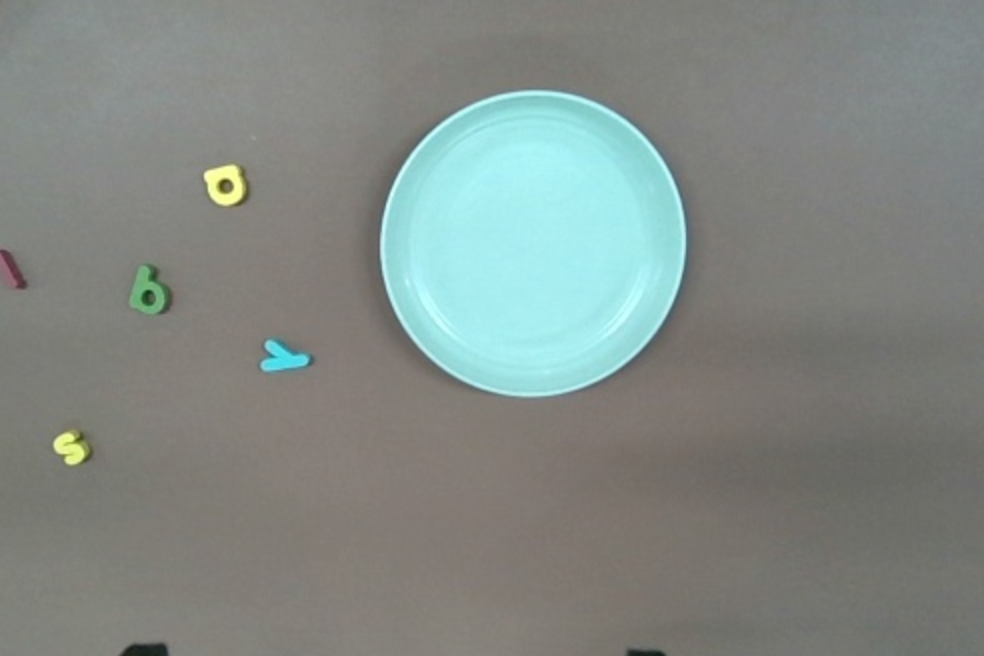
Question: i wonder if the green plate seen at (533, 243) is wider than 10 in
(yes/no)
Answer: no

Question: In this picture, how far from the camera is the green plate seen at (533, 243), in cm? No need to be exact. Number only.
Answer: 52

